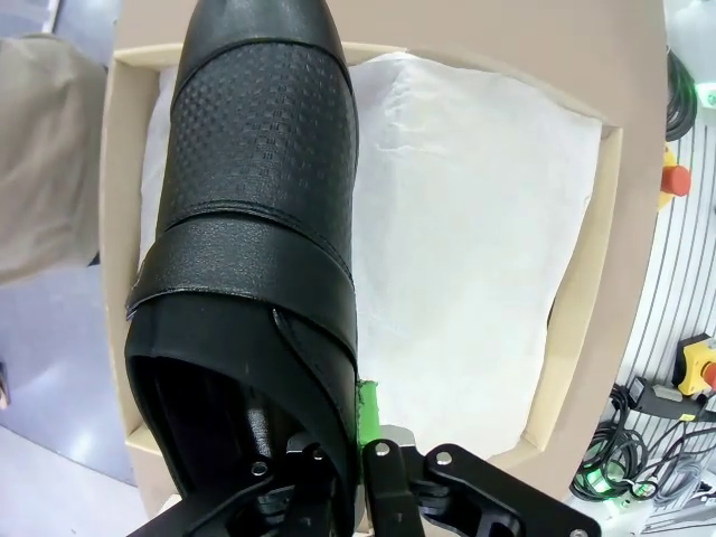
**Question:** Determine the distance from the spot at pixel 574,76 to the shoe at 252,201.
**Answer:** Just about 32.7 cm.

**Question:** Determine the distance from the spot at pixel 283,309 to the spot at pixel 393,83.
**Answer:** Just about 18.5 cm.

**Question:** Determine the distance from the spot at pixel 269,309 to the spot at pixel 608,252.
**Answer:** Just about 34.1 cm.

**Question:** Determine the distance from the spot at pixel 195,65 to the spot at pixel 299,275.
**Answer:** Just about 7.8 cm.

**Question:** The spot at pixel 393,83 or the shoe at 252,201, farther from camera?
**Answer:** It's the spot at pixel 393,83.

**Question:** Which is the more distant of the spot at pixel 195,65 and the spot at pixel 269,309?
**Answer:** I think the spot at pixel 195,65.

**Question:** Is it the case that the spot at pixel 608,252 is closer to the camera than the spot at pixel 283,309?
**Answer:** no

